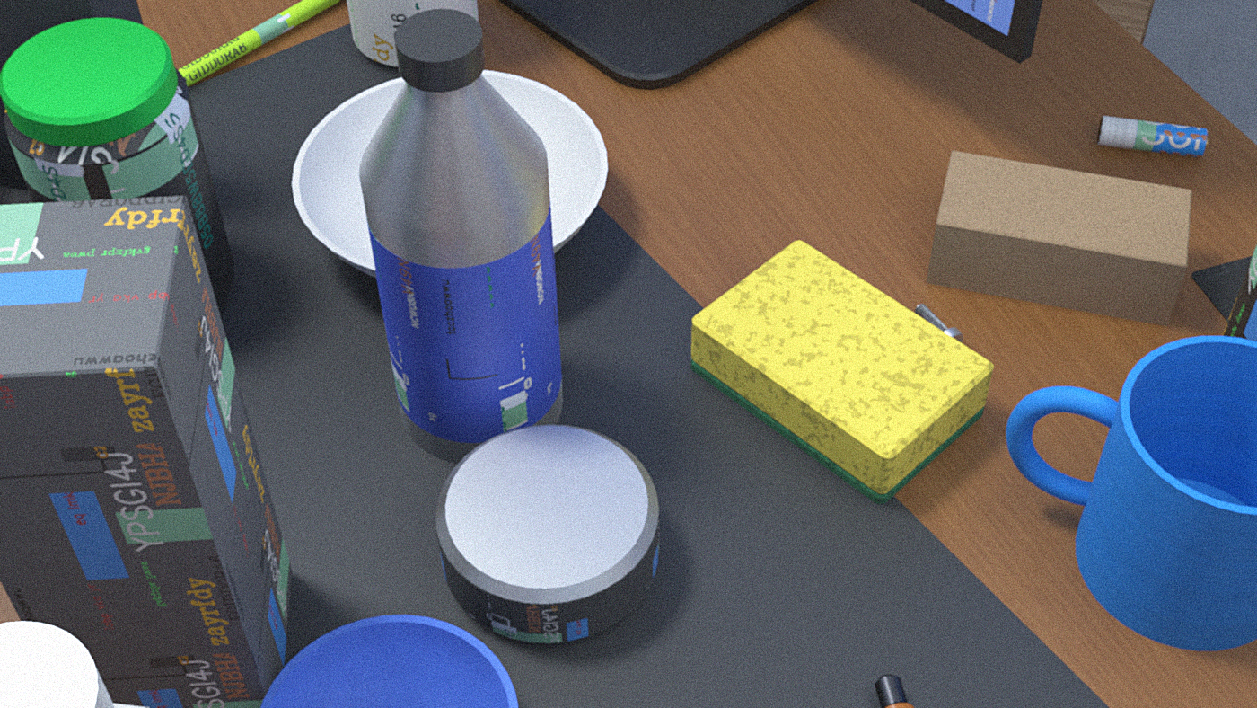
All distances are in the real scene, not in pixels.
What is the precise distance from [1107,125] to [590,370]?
0.291 meters

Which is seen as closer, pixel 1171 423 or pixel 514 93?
pixel 1171 423

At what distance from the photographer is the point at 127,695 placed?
0.574 m

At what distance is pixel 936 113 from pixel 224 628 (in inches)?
18.10

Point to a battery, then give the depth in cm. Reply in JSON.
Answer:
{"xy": [1152, 137], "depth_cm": 80.1}

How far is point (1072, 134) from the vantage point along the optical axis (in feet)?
2.694

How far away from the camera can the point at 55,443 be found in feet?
1.549

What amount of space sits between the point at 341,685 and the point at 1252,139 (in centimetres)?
180.0

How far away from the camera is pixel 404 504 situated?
669mm

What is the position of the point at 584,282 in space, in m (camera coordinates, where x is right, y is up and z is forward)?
(-0.020, 0.033, 0.753)

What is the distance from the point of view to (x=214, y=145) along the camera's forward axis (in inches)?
32.32

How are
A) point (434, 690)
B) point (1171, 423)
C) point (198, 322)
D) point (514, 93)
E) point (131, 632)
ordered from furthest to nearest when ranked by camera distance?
point (514, 93) → point (1171, 423) → point (434, 690) → point (131, 632) → point (198, 322)

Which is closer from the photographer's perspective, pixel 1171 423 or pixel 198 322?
pixel 198 322

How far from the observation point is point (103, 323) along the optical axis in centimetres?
46.3

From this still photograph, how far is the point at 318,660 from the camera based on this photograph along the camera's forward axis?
0.595m

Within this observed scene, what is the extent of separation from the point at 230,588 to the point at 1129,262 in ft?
1.331

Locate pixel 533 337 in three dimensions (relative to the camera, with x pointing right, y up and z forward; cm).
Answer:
(-3.7, 0.6, 64.2)

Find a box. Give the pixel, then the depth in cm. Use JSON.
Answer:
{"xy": [1061, 238], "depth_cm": 71.5}

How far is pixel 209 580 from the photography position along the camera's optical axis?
0.527 m
